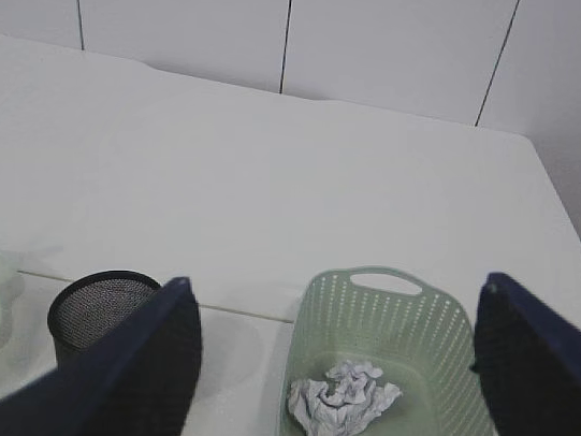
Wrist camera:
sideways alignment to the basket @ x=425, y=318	9.2 cm to the right
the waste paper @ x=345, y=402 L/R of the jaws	Right
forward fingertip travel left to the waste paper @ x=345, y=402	21.8 cm
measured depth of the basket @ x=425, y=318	50.5 cm
